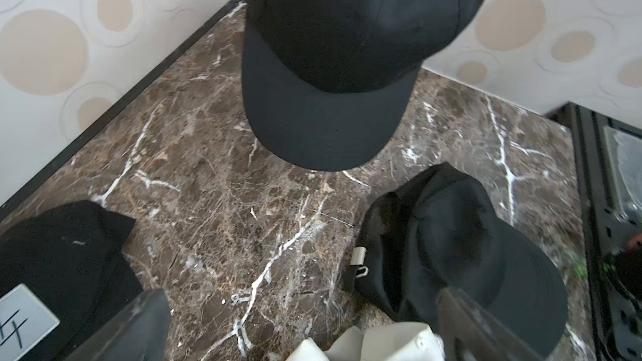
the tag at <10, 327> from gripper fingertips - 310 millimetres.
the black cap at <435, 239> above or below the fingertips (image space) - Above.
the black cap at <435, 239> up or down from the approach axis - Down.
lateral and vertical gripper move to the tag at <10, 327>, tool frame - 254 millimetres to the left, 155 millimetres down.
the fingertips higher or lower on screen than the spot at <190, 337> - Higher.
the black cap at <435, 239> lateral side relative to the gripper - Right.
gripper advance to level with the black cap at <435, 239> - 165 millimetres.
